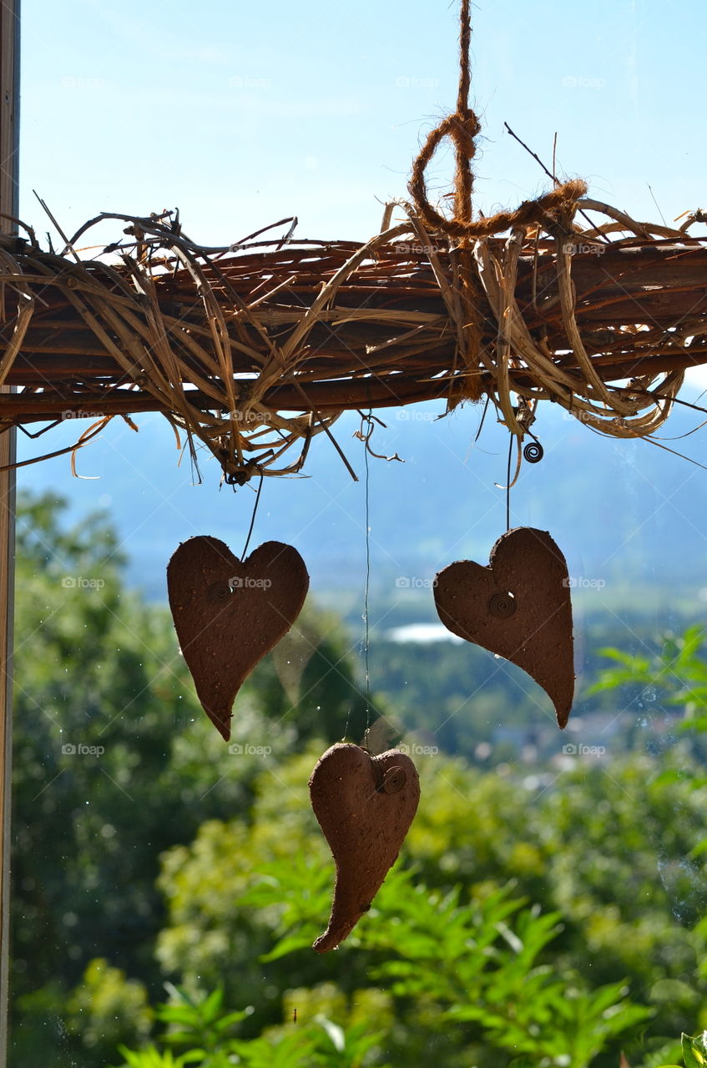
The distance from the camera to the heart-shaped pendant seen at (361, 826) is 23.2 inches.
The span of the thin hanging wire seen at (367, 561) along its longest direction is 5.6 inches.
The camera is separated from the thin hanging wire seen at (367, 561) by 24.9 inches.
